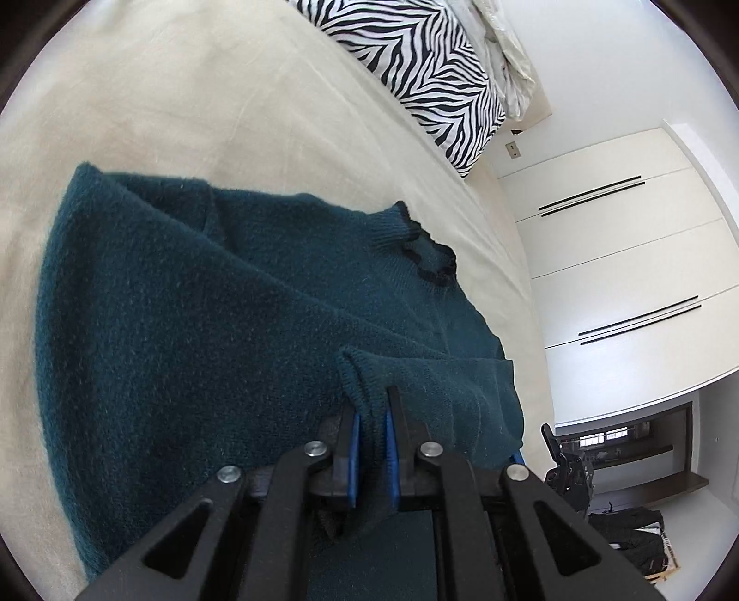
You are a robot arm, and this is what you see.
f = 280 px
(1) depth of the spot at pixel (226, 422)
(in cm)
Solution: 9.2
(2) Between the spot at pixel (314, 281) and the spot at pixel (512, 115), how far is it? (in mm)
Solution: 923
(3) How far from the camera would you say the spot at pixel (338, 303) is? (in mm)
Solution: 161
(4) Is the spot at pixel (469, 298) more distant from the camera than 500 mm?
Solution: no
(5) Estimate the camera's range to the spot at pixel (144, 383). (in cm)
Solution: 6.9
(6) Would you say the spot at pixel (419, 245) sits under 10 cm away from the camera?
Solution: no
